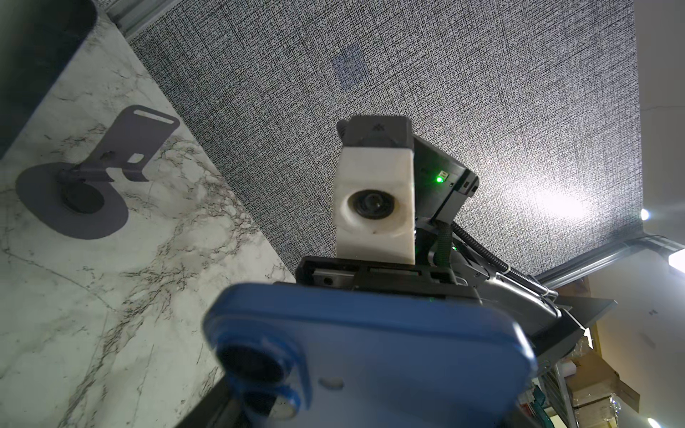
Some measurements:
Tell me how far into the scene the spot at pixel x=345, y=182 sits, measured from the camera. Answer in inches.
~3.8 in

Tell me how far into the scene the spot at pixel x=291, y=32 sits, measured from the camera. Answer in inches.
~19.6 in

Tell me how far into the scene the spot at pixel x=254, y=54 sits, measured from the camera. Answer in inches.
~20.0 in

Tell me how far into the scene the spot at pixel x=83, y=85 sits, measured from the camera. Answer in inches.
~12.5 in

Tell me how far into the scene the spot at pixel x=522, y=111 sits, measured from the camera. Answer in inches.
~22.4 in

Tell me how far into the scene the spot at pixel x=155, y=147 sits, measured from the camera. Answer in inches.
~10.3 in

